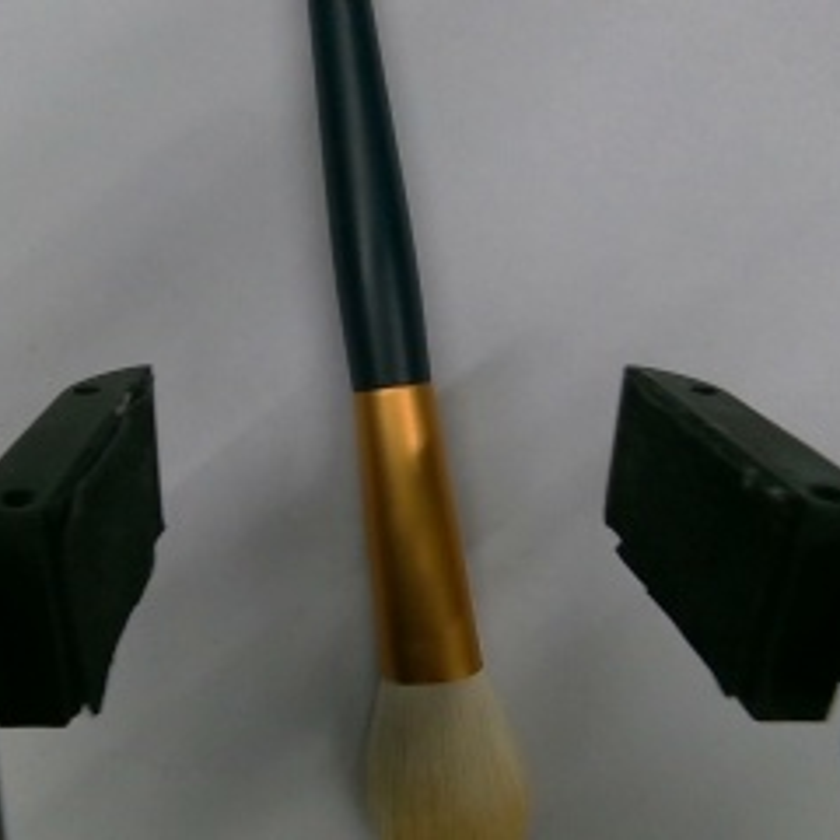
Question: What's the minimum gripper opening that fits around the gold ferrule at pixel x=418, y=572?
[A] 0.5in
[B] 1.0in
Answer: [A]

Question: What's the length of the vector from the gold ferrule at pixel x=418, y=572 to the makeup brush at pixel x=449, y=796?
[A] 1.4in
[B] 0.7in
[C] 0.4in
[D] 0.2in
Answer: [A]

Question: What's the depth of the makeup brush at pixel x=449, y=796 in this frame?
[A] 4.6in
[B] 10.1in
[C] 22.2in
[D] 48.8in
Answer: [A]

